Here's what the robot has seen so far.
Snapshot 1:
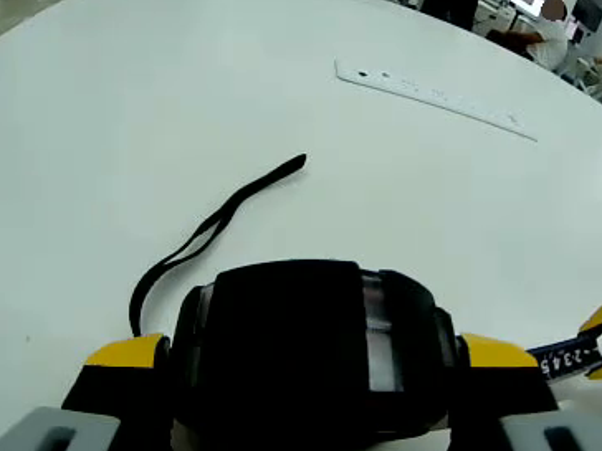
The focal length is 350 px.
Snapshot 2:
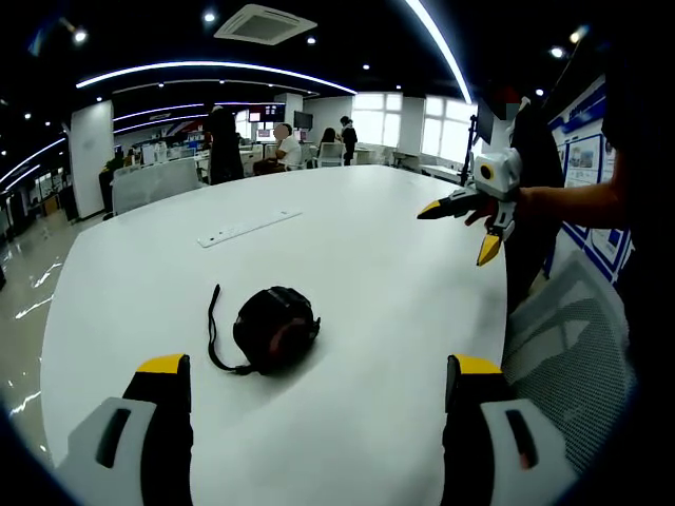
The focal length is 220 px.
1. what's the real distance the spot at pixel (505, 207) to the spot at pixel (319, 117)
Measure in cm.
812.8 centimeters
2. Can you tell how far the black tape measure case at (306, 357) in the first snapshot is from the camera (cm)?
8.2 centimeters
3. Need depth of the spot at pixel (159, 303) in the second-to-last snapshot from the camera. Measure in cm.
15.8 centimeters
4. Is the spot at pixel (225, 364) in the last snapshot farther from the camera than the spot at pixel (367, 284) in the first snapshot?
Yep
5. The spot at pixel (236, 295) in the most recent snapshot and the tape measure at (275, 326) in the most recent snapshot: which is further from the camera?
The spot at pixel (236, 295) in the most recent snapshot
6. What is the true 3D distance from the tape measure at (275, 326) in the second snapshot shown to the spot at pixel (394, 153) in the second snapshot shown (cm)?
606.5 centimeters
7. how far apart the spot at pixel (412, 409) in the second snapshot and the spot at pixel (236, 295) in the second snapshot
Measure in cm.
29.9 centimeters
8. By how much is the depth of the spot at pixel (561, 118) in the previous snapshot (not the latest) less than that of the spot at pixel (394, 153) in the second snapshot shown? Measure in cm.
465.4 centimeters
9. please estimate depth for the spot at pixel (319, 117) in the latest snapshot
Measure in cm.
663.4 centimeters
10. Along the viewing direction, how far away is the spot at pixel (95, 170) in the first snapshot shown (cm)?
19.8 centimeters
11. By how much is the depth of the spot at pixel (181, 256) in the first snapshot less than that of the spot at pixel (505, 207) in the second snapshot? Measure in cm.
7.8 centimeters
